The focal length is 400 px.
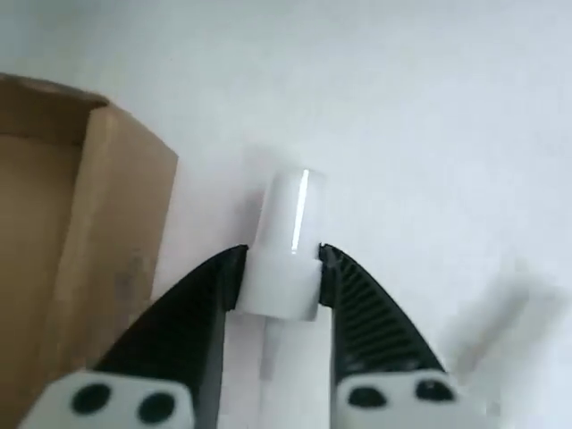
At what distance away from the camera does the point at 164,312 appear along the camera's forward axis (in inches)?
3.98

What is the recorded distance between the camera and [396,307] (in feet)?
0.340

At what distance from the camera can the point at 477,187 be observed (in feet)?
0.464

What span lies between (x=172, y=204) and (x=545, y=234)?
0.426ft

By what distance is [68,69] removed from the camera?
0.143 m

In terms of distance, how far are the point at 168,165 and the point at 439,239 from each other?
0.310 ft

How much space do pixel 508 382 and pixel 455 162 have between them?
0.251ft

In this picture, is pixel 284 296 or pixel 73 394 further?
pixel 284 296

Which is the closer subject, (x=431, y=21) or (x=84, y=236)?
(x=84, y=236)

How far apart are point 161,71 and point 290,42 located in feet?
0.154

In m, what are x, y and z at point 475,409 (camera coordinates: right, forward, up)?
(0.033, 0.073, -0.035)

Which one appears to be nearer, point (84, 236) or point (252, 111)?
point (84, 236)

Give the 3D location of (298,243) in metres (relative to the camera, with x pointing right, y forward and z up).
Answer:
(0.002, 0.124, -0.009)

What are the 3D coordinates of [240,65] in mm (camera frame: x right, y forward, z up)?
(-19, 144, 53)

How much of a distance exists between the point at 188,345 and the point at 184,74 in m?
0.096

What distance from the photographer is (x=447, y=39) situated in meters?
0.146

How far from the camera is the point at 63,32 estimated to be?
14.4 centimetres

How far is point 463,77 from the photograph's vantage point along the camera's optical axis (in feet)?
0.476

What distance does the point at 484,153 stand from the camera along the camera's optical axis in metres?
0.143

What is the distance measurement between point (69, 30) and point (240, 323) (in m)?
0.120

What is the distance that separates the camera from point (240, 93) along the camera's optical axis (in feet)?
0.469
